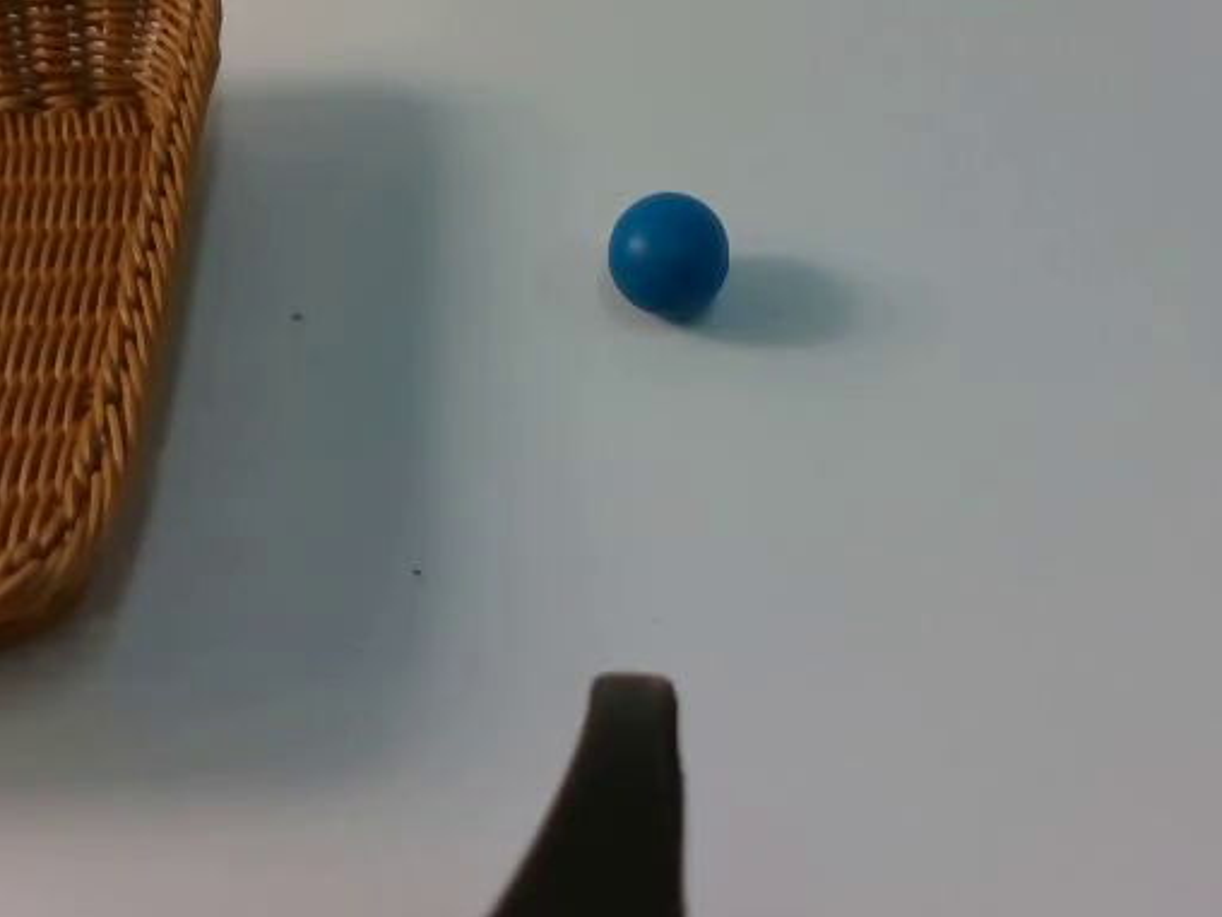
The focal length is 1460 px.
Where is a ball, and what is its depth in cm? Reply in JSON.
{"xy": [669, 256], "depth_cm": 49.7}
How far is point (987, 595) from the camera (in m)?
0.450
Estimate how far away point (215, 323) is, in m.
0.528
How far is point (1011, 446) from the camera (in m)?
0.487
